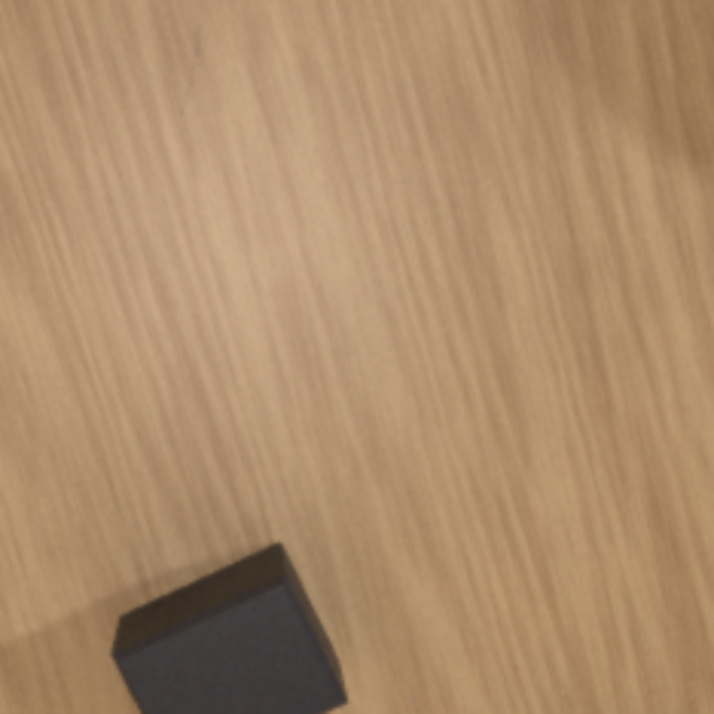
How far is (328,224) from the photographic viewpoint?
18.4 cm

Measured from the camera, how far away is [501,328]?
188mm

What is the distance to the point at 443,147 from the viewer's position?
0.184 m

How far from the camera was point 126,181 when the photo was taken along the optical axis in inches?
7.12

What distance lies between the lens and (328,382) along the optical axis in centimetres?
18.7

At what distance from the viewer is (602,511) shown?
7.62 inches

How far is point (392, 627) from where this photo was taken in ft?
0.634

